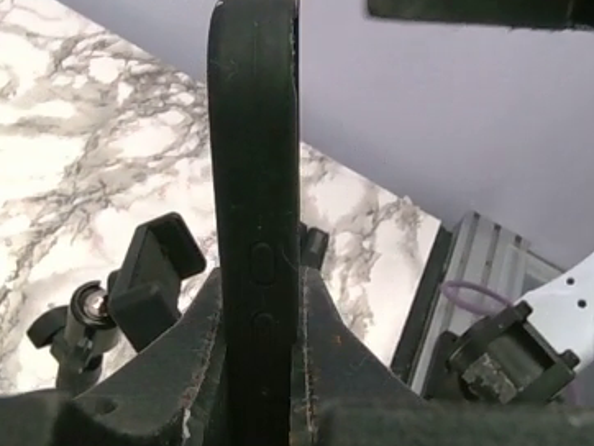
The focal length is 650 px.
estimated depth of the point at 529,51 (m) = 0.67
estimated depth of the point at 81,174 (m) = 0.62
lens-to-point at 237,232 distance (m) = 0.09
the point at 81,174 → the point at 507,251 length (m) = 0.50
Distance (the point at 343,171, the point at 557,294) (m) = 0.36
the point at 557,294 depth from viewpoint (m) = 0.47
the point at 529,51 to the point at 237,232 dist (m) = 0.65
